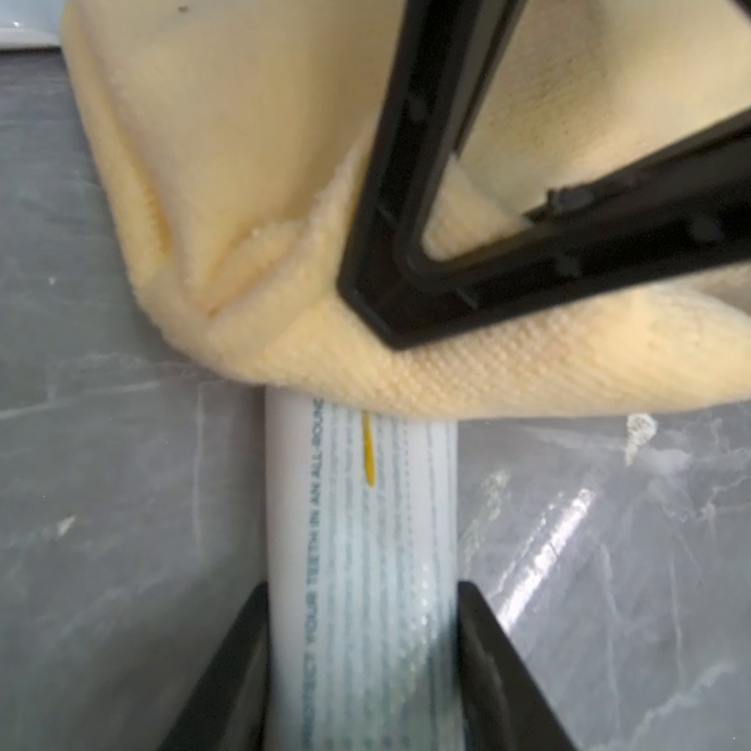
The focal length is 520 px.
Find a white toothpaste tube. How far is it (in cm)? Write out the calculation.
Pixel: (361, 473)
Edge pixels: (269, 588), (455, 588)
Apparent size = 455 − 269 = 186 px
Real size ≈ 3.1 cm
Depth = focal length × real size ÷ apparent size = 520 × 3.1 ÷ 186 = 8.7 cm
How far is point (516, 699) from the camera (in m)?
0.07
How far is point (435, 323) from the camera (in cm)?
8.1
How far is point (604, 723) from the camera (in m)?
0.10
